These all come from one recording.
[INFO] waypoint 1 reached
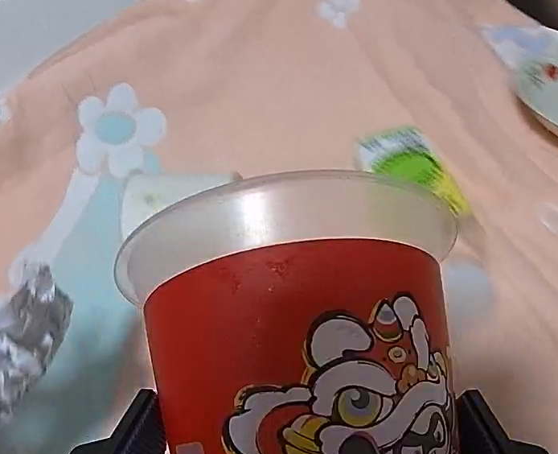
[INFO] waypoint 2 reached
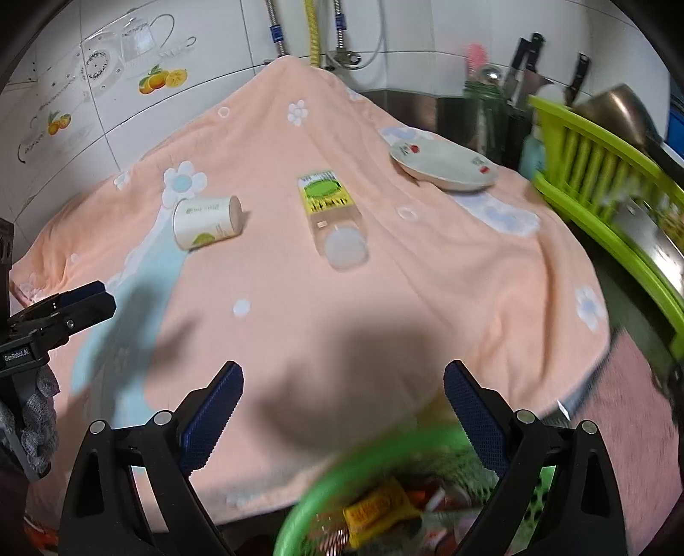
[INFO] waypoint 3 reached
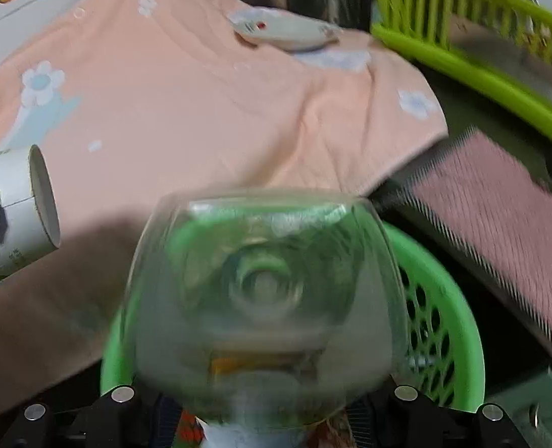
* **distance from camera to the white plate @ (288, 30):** 50.6 cm.
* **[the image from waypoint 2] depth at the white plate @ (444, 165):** 39.4 cm.
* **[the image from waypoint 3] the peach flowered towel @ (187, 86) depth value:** 36.4 cm.
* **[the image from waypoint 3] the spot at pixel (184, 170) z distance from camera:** 25.1 cm.
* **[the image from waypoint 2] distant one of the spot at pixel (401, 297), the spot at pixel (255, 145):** The spot at pixel (255, 145).
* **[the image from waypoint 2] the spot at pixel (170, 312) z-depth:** 25.3 cm.
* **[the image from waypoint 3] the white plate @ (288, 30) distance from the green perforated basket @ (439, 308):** 53.1 cm.
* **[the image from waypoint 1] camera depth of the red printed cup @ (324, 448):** 7.7 cm.
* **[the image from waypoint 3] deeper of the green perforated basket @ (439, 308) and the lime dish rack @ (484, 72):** The lime dish rack.
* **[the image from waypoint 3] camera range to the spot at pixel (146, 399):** 6.9 cm.
